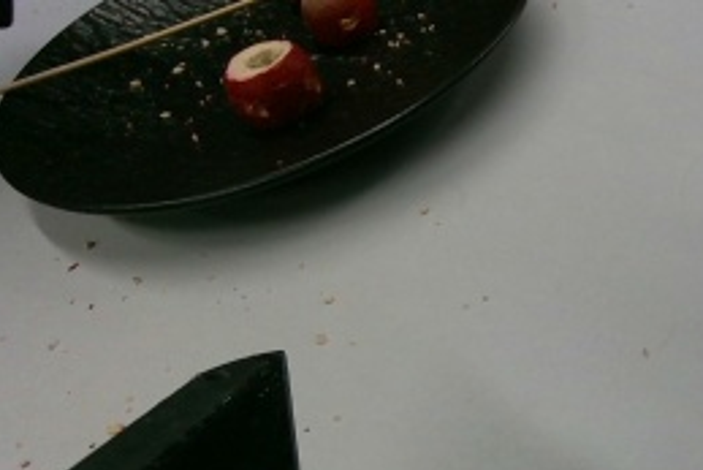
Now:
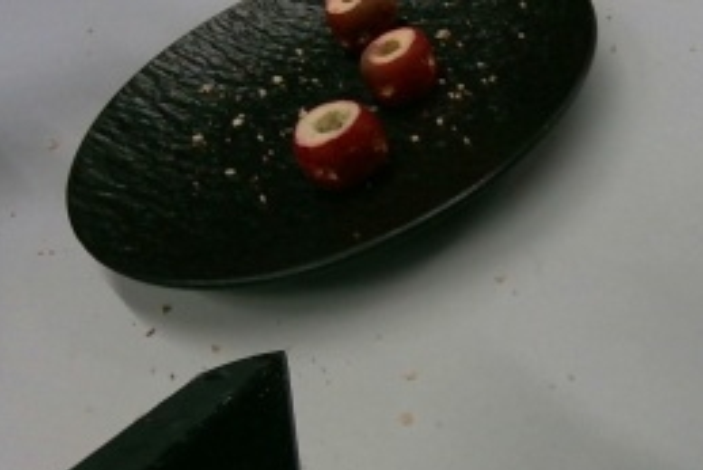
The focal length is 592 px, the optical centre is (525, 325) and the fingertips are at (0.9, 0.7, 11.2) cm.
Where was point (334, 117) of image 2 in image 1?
[266, 56]
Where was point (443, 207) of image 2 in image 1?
[369, 132]
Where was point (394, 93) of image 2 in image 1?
[333, 34]
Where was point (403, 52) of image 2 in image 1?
out of view
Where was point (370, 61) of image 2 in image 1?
[310, 3]
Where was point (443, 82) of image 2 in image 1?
[384, 32]
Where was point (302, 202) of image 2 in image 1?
[232, 139]
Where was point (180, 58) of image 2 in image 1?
[123, 8]
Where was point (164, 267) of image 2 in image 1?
[84, 195]
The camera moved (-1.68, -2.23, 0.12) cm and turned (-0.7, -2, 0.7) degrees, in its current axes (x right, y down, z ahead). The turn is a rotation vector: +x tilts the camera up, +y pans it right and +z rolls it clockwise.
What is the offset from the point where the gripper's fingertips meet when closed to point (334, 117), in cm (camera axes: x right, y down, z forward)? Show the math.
In image 1: (266, 56)
Lens distortion: small
Corrected for the turn = (266, 56) rotated by (0.7, 2, -0.7) degrees = (286, 54)
Disparity in y = 54 - 117 = -63 px
Pixels from centre = 54 - 325 = -271 px
Depth = (focal length · move down - pixels from centre · move ahead) / disparity = (592 · (-2.23) - (-271) · 0.12) / (-63) = (-1320.16 - (-32.52)) / (-63) = -1287.64 / (-63) = 20.4 cm
Right of the camera = (x - centre x) · depth / focal length = (334 - 525) · 20.4 / 592 = -6.6 cm
Down from the camera = (y - centre y) · depth / focal length = (117 - 325) · 20.4 / 592 = -7.2 cm
From the fingertips = (right, down, depth) - fingertips = (-6.6, -7.2, 20.4) - (0.9, 0.7, 11.2) = (-7.5, -7.9, 9.2) cm
Would closing now pinch that exact spot? no
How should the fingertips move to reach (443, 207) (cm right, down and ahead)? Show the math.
In image 1: (369, 132)
Lens distortion: small
Corrected for the turn = (369, 132) rotated by (0.7, 2, -0.7) degrees = (388, 127)
Disparity in y = 127 - 207 = -80 px
Pixels from centre = 127 - 325 = -198 px
Depth = (focal length · move down - pixels from centre · move ahead) / disparity = (592 · (-2.23) - (-198) · 0.12) / (-80) = (-1320.16 - (-23.76)) / (-80) = -1296.4 / (-80) = 16.2 cm
Right of the camera = (x - centre x) · depth / focal length = (443 - 525) · 16.2 / 592 = -2.2 cm
Down from the camera = (y - centre y) · depth / focal length = (207 - 325) · 16.2 / 592 = -3.2 cm
From the fingertips = (right, down, depth) - fingertips = (-2.2, -3.2, 16.2) - (0.9, 0.7, 11.2) = (-3.1, -3.9, 5.0) cm
Would closing now pinch that exact spot? no
